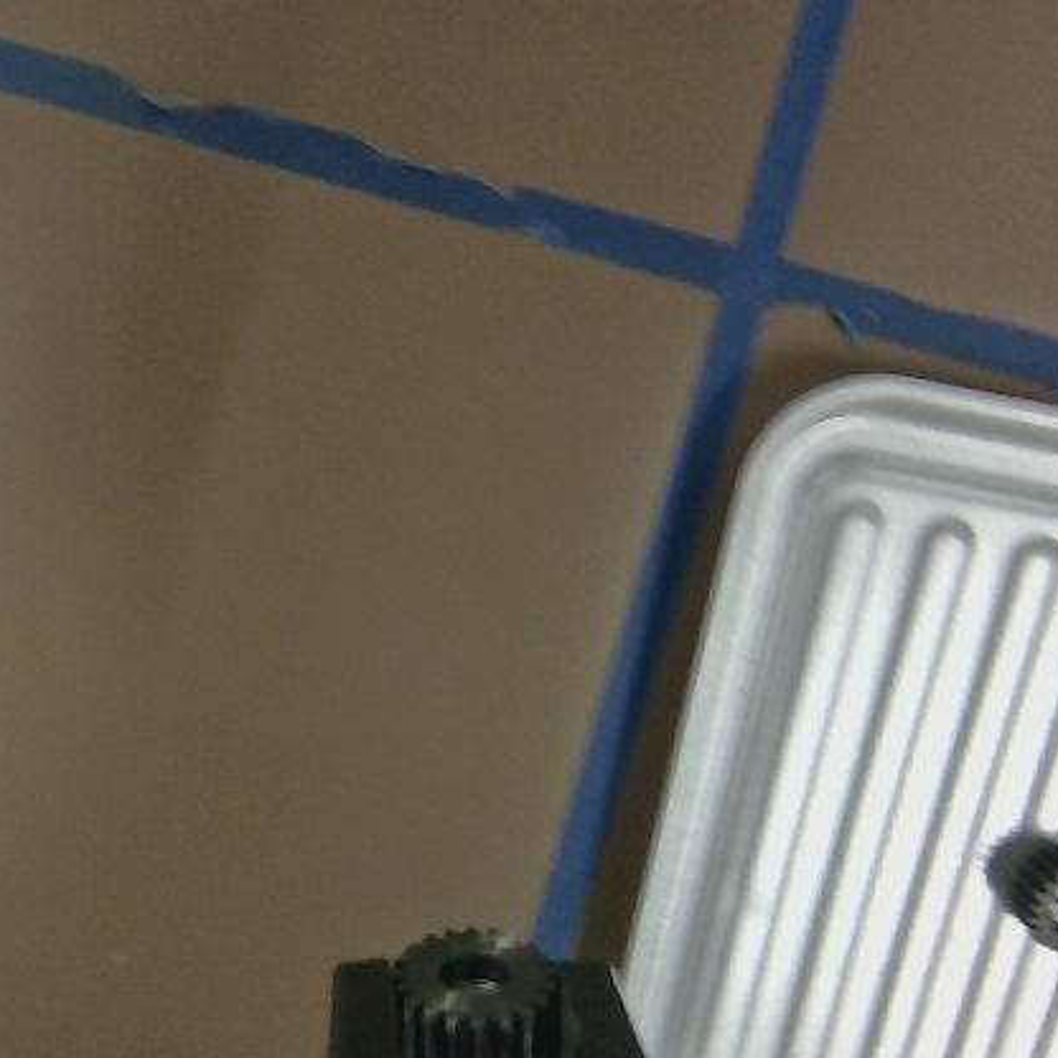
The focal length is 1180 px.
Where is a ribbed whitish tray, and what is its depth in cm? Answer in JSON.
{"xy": [949, 659], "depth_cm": 26.0}
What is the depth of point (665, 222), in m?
0.244
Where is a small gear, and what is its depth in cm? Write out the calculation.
Location: (479, 1036)
Edge pixels: (400, 1018), (555, 1009)
Size in the image = sqrt((555 - 400)^2 + (1018 - 1009)^2) = 155 px
Actual size: about 1.8 cm
Distance = focal length * actual size / size in the image = 1180 * 1.8 / 155 = 13.7 cm
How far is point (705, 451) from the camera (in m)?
0.254
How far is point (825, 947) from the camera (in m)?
0.278
